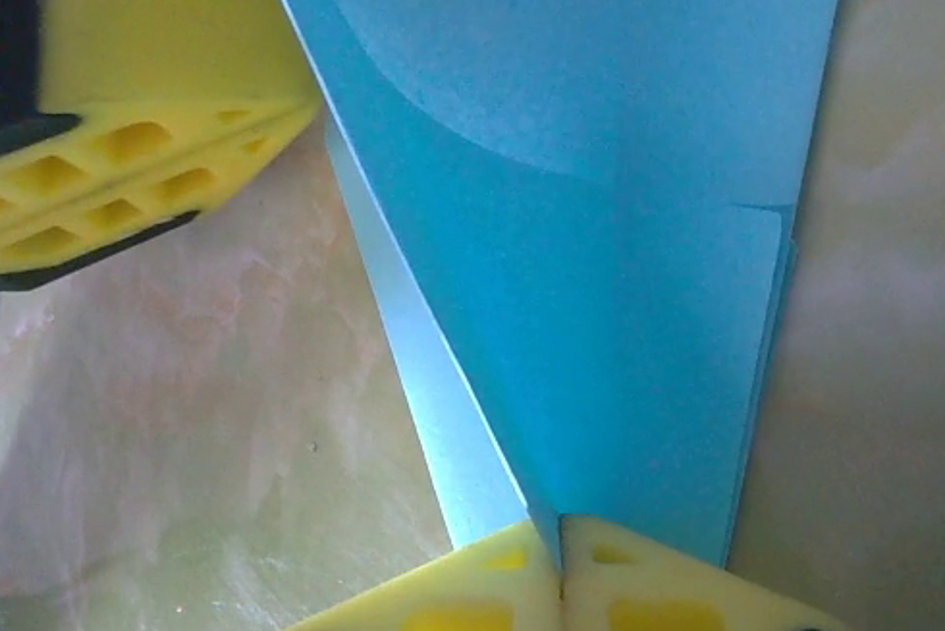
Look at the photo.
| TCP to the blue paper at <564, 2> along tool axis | 4.1 cm. |
